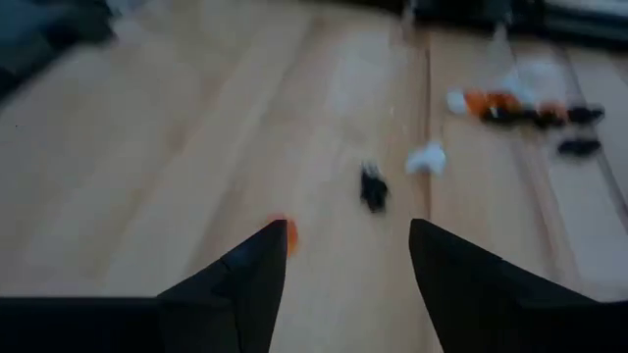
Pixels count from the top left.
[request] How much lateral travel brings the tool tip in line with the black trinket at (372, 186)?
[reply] Right 26 millimeters
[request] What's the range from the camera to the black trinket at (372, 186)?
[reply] 216 millimeters
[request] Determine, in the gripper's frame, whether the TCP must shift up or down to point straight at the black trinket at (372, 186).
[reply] Down
